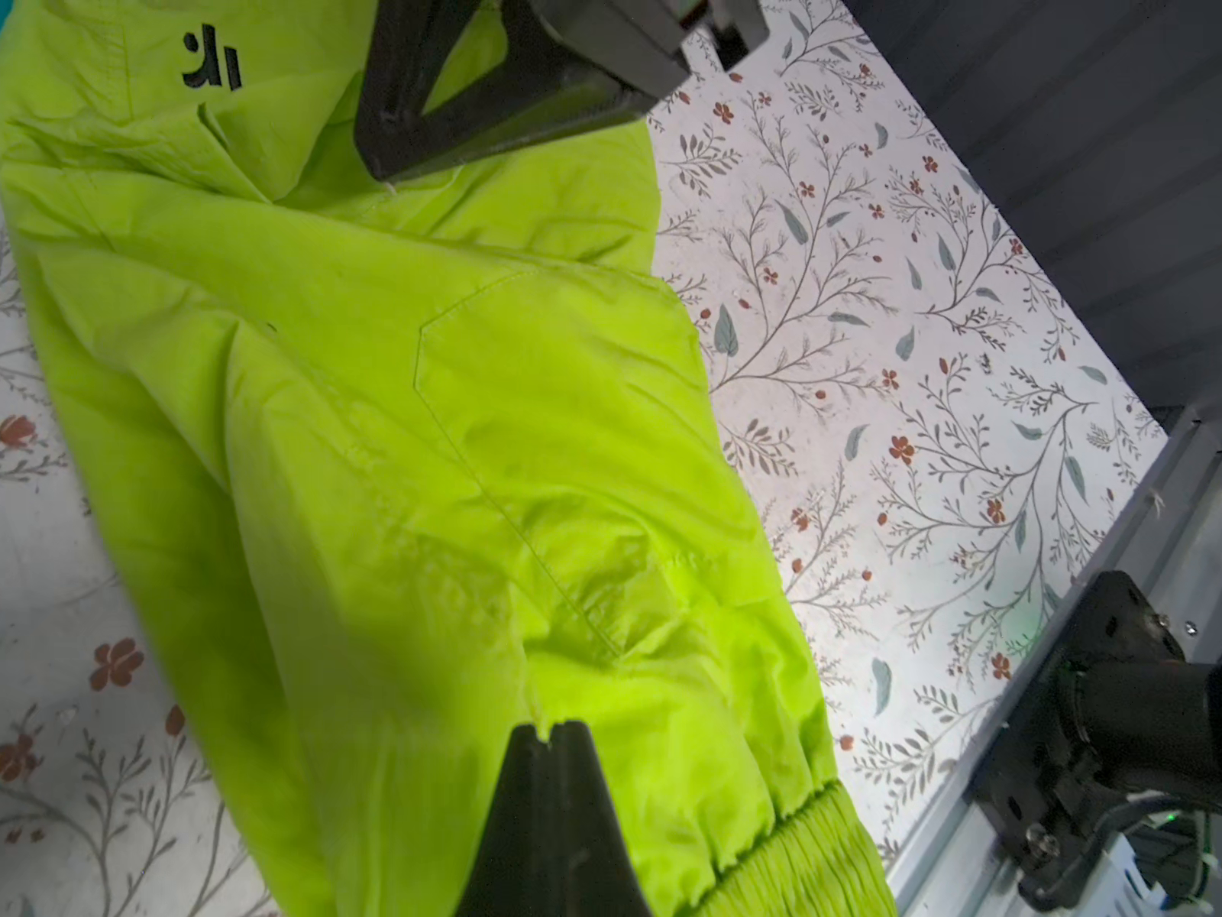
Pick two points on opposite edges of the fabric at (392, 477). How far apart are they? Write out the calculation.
Real size ≈ 24.7 cm
Opposite edges: (117, 566), (705, 378)
Apparent size = √((705 − 117)² + (566 − 378)²) = 617 px
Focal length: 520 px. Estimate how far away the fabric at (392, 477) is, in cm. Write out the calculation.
Distance from the camera = focal length × real size / apparent size = 520 × 24.7 / 617 = 20.8 cm
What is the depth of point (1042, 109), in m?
0.425
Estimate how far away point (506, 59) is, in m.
0.115
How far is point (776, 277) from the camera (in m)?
0.337
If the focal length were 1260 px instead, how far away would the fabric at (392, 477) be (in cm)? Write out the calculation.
Distance from the camera = focal length × real size / apparent size = 1260 × 24.7 / 617 = 50.4 cm
